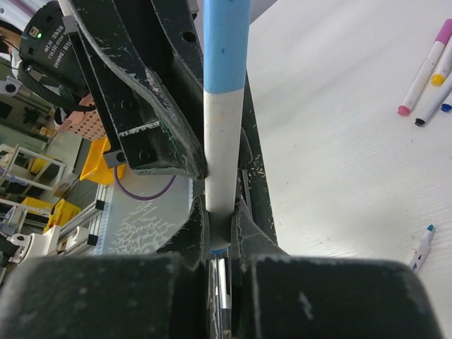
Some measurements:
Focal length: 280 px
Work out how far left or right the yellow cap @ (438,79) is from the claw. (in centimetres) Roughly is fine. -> Right 24 cm
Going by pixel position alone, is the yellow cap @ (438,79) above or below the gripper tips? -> Above
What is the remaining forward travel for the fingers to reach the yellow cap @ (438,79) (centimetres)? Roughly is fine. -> Approximately 18 cm
